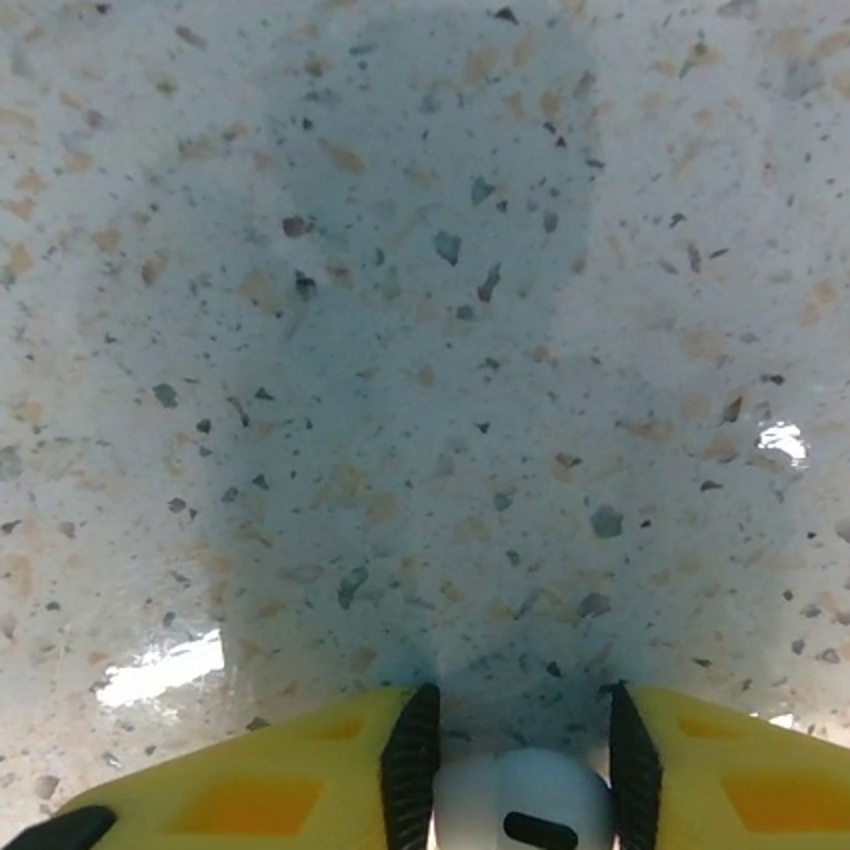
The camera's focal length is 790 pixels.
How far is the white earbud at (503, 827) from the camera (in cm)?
8.9
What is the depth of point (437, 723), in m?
0.091
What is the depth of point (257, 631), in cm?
8.6
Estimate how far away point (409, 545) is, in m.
0.084
